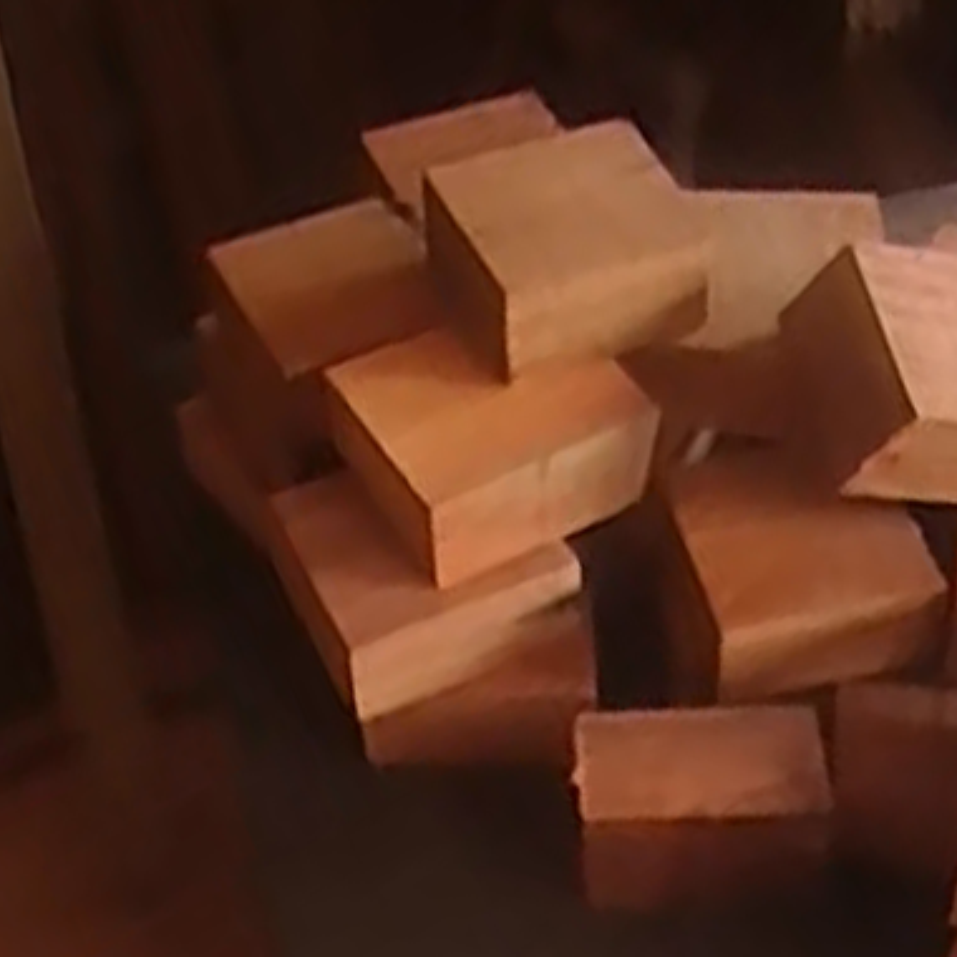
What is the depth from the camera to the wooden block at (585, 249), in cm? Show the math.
Edges: (440, 288), (707, 218)
Actual size parallel to the image plane: about 6.6 cm
Size in the image = sqrt((707 - 440)^2 + (288 - 218)^2) = 276 px
Focal length: about 1800 px
Depth = focal length * actual size / size in the image = 1800 * 6.6 / 276 = 43.0 cm
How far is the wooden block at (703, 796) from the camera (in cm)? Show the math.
Edges: (577, 804), (833, 804)
Actual size parallel to the image plane: about 5.8 cm
Size in the image = 833 - 577 = 256 px
Depth = focal length * actual size / size in the image = 1800 * 5.8 / 256 = 40.8 cm
